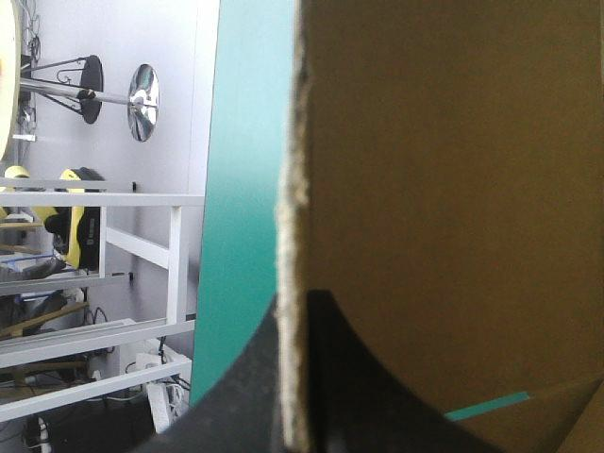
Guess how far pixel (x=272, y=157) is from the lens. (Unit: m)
Depth: 0.45 m.

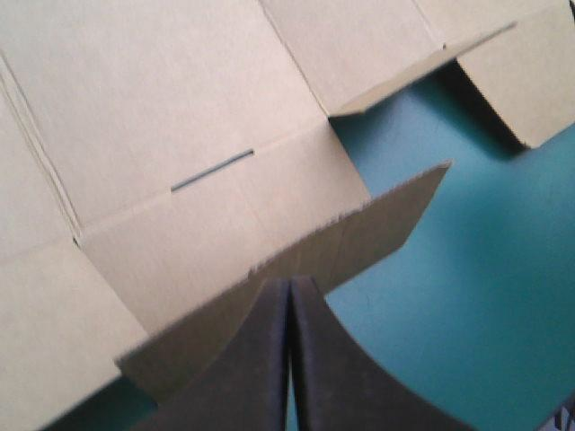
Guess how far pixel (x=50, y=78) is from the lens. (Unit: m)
Depth: 0.28 m.

